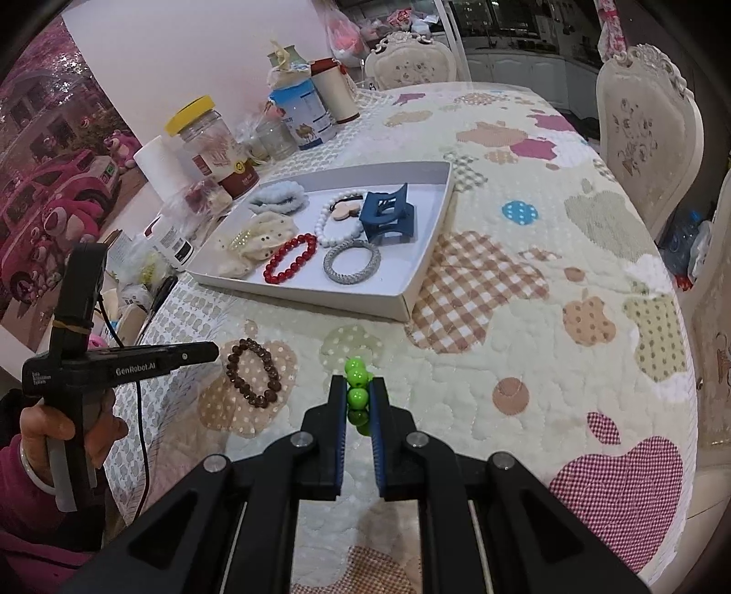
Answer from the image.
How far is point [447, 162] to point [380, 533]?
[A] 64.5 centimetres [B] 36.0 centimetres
[B]

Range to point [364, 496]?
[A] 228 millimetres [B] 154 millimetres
[B]

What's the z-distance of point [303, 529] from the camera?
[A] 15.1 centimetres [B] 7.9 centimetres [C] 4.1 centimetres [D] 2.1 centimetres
[A]

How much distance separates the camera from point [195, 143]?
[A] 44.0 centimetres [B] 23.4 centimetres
[A]

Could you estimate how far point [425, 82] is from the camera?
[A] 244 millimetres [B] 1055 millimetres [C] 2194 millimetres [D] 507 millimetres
[B]

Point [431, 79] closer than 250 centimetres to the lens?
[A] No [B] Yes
[B]

